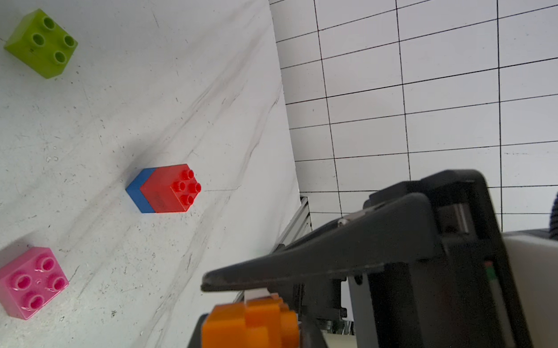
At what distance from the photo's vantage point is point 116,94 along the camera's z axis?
283 mm

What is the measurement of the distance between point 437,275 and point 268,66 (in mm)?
585

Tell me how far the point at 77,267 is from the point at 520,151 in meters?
0.747

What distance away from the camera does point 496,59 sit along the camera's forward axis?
1.911ft

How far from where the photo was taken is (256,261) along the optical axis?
0.362 feet

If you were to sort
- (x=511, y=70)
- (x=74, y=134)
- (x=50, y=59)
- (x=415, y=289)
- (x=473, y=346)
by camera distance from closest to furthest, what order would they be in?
(x=473, y=346)
(x=415, y=289)
(x=50, y=59)
(x=74, y=134)
(x=511, y=70)

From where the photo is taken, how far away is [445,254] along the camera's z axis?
0.352ft

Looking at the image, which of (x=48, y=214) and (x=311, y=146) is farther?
(x=311, y=146)

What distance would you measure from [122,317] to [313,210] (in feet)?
1.885

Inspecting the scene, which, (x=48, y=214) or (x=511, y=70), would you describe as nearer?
(x=48, y=214)

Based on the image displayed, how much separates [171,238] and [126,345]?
0.105 m

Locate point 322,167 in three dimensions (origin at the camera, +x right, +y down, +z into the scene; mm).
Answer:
(108, -17, 760)

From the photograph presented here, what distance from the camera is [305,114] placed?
0.737 m

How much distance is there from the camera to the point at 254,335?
82mm

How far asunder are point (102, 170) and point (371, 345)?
0.250 meters

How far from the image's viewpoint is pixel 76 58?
246 mm

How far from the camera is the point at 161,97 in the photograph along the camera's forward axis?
0.338m

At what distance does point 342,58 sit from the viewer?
67.4 cm

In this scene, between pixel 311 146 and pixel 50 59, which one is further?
pixel 311 146

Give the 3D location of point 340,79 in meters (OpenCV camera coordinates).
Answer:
(0.140, -0.204, 0.688)

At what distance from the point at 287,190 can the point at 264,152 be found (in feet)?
0.456

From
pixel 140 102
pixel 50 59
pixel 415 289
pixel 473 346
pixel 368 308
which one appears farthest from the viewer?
pixel 140 102

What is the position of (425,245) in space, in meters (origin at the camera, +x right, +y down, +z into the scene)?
(0.050, 0.023, 0.108)
